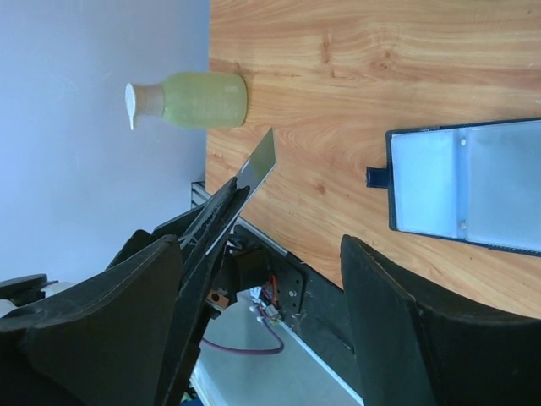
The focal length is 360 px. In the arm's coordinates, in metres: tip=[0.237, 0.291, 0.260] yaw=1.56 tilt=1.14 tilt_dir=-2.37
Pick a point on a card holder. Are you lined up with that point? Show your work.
Card holder: pixel (486, 178)
Where the gripper would land if it went straight down: (518, 193)
Offset right in the picture ≈ -0.024 m
Offset up in the picture ≈ 0.010 m
Picture right, in the arm's axes = (cos(yaw), sin(yaw)) = (cos(1.56), sin(1.56)) = (0.011, 1.000)
Picture up, in the arm's axes = (-sin(yaw), cos(yaw)) = (-1.000, 0.011)
Move = offset right × picture right + offset up × picture up = -0.024 × (0.011, 1.000) + 0.010 × (-1.000, 0.011) = (-0.010, -0.024) m
New position = tip + move = (0.237, 0.291) + (-0.010, -0.024) = (0.227, 0.267) m
Distance to move = √((-0.010)² + (-0.024)²) = 0.026 m
Lined up (within 0.02 m)? 0.026 ≥ 0.02, so no
